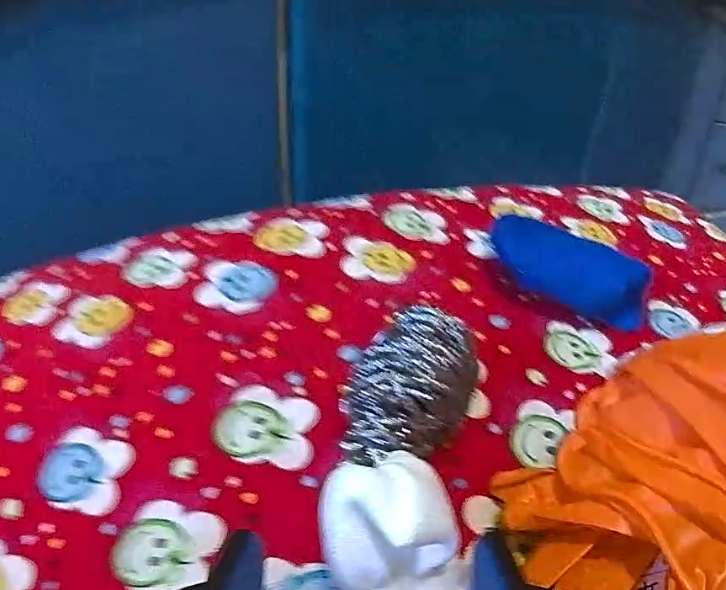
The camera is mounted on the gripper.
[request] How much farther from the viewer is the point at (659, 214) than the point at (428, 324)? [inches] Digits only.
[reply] 7.1
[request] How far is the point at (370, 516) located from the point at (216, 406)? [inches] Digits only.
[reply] 4.6
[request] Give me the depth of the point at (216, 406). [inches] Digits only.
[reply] 7.6
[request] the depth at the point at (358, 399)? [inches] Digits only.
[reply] 6.4
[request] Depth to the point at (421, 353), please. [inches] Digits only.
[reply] 6.6
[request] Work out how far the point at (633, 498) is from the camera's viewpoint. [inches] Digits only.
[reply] 4.4
